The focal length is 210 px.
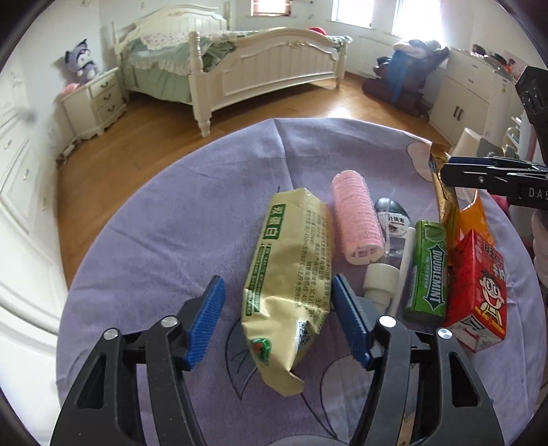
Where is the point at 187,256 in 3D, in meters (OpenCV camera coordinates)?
(-0.058, 0.018, 0.130)

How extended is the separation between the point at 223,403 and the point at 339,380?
66 mm

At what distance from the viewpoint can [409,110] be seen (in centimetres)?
175.3

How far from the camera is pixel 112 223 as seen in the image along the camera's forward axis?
136mm

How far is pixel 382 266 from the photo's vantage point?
11.5cm

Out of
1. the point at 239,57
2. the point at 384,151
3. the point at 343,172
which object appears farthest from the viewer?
the point at 239,57

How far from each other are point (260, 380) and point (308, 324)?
0.043 metres

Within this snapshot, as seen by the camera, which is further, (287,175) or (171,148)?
(171,148)

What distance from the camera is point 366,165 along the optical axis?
7.61 inches

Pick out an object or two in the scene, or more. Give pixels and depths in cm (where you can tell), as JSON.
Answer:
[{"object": "cream-and-green wrapper", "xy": [289, 274], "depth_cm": 11.3}, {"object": "white tube", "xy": [378, 284], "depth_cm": 11.2}, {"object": "pink hair roller", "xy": [356, 220], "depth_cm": 13.0}, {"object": "clear blister pack", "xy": [390, 226]}, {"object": "red carton", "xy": [479, 291]}, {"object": "bench", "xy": [171, 222], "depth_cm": 14.2}]

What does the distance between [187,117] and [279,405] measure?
1.760 metres

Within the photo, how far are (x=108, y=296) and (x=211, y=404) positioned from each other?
3.74 inches

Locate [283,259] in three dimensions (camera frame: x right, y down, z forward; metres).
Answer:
(0.004, 0.018, 0.120)

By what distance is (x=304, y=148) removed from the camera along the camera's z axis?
0.650 feet

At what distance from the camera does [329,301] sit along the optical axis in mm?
109

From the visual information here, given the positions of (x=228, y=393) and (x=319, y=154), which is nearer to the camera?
(x=228, y=393)

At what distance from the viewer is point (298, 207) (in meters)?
0.141

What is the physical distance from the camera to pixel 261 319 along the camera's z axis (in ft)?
0.324
